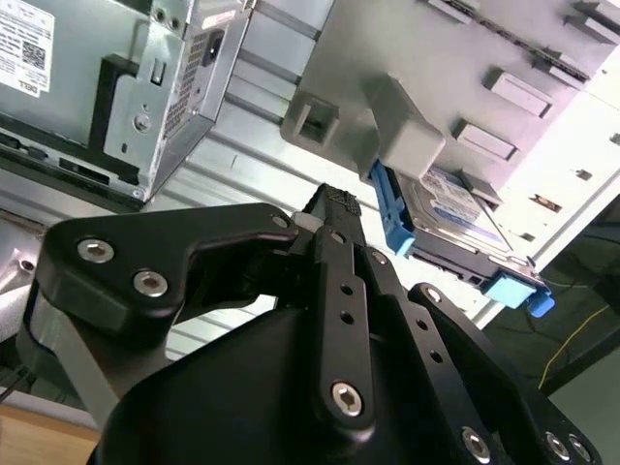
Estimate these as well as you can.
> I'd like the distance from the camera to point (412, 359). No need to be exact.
Around 9 centimeters
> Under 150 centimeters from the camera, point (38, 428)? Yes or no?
Yes
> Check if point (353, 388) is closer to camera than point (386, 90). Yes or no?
Yes
